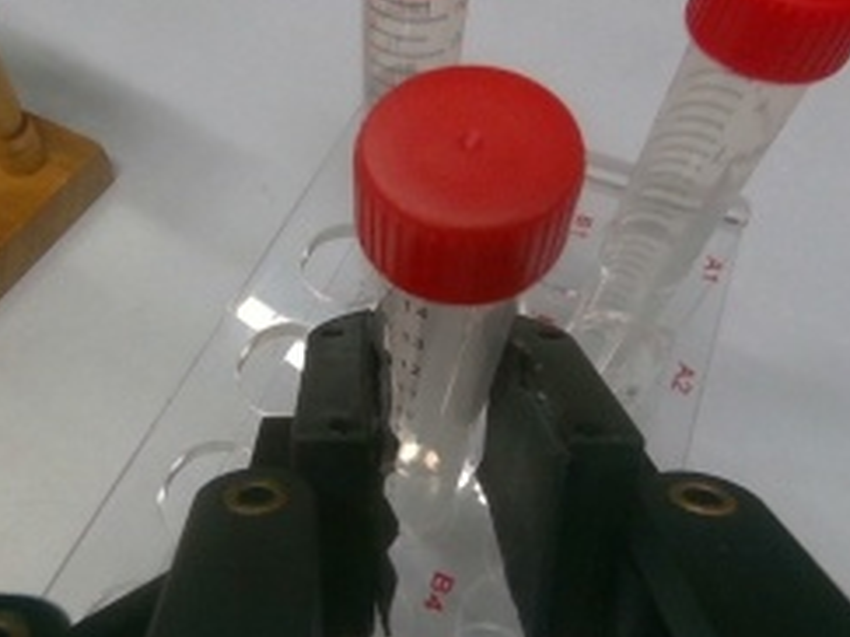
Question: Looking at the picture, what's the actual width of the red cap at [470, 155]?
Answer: 1.5 centimeters

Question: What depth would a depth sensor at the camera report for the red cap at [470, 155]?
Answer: 5.4 centimeters

